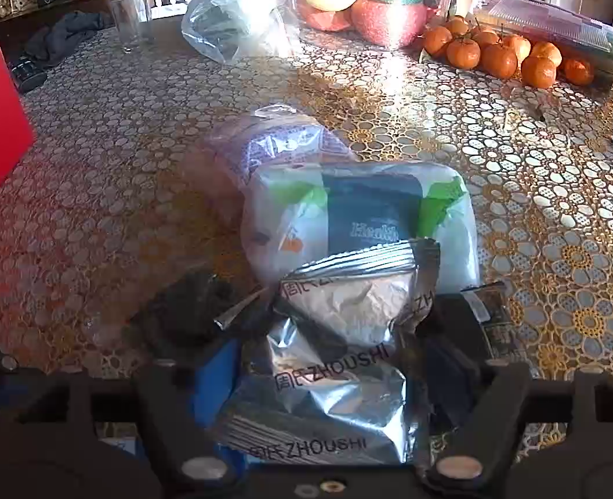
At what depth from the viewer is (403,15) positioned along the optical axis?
39.4 centimetres

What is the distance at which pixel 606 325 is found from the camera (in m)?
0.183

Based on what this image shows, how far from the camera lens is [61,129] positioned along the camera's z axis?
0.362m

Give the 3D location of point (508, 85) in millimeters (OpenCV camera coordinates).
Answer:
(193, -159, 365)

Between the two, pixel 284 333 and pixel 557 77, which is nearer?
pixel 284 333

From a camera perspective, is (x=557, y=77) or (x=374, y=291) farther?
(x=557, y=77)

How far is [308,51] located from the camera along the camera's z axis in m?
0.430

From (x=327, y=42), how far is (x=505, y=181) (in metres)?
0.285

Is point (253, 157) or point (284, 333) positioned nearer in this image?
point (284, 333)

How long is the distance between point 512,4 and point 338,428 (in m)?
0.493

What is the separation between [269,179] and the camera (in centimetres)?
19.9

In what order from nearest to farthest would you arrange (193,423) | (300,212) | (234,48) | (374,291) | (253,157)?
(193,423) → (374,291) → (300,212) → (253,157) → (234,48)

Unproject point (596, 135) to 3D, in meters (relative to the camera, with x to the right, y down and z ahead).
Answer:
(0.249, -0.099, 0.304)

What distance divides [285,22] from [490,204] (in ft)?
1.012

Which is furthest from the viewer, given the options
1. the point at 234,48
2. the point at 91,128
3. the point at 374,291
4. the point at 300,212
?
the point at 234,48

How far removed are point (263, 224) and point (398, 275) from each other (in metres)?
0.068

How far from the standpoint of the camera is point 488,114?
0.326 m

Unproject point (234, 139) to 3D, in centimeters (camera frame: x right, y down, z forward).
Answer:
(-4.1, -6.1, 23.5)

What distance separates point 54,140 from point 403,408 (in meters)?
0.374

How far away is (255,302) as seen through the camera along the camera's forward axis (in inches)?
5.86

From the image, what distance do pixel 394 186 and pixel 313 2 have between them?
31.9 centimetres

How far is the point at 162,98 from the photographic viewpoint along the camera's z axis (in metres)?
0.380

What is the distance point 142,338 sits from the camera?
0.200 metres
